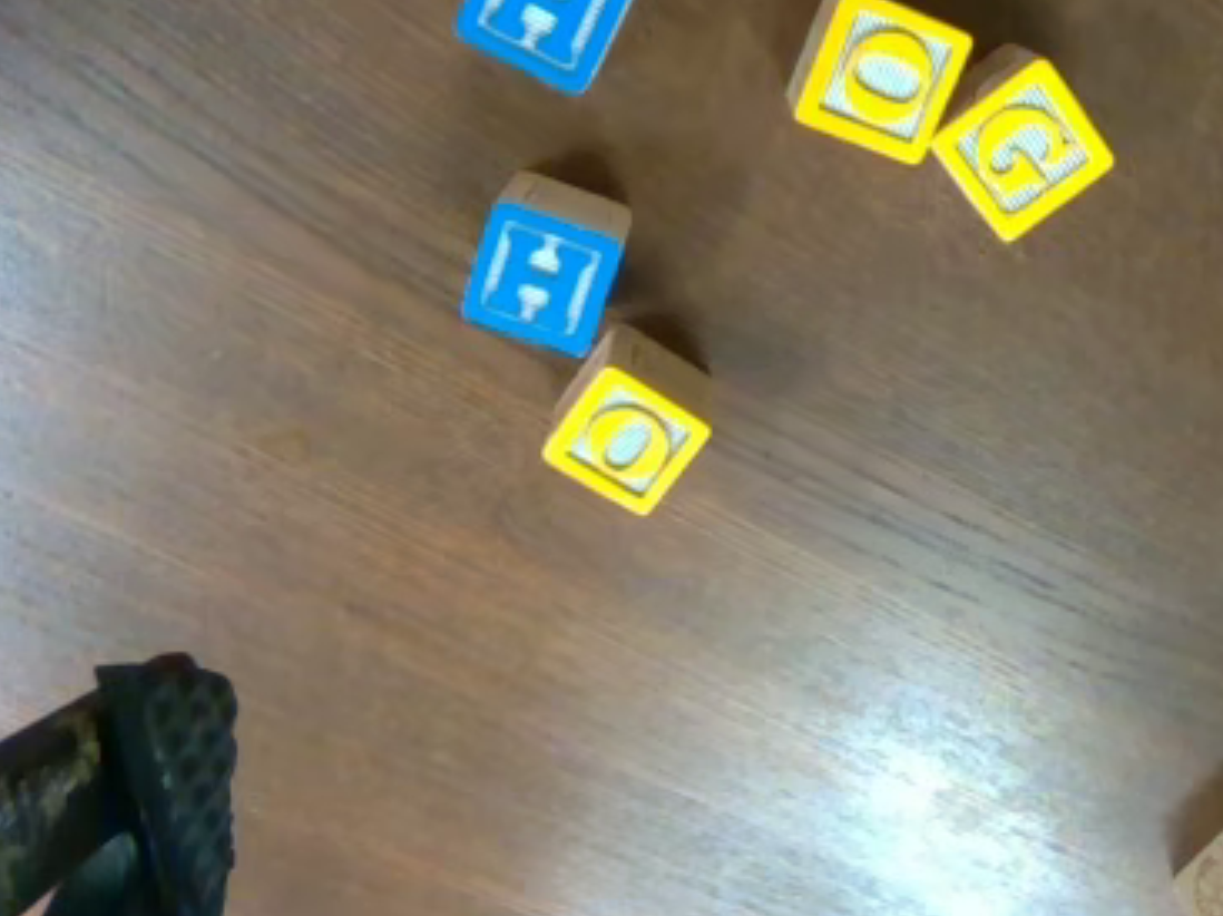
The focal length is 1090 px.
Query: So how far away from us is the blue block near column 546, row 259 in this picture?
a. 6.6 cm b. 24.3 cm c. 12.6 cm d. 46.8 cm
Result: b. 24.3 cm
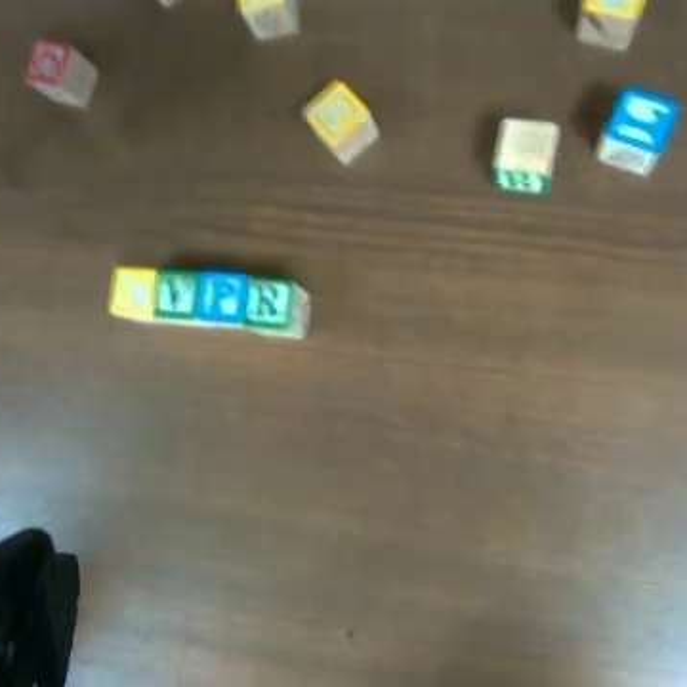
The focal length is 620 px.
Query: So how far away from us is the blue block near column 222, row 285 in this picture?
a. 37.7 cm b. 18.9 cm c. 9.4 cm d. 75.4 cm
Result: a. 37.7 cm
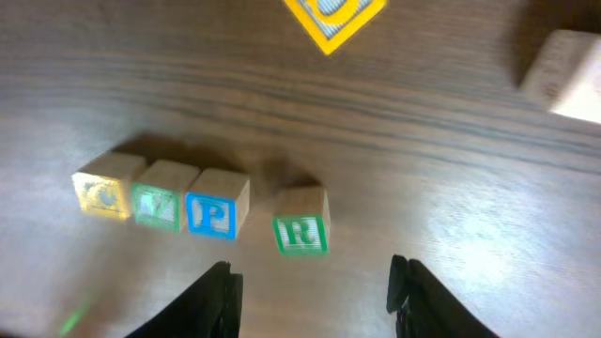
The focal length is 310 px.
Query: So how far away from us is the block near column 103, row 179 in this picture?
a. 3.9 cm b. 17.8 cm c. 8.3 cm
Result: b. 17.8 cm
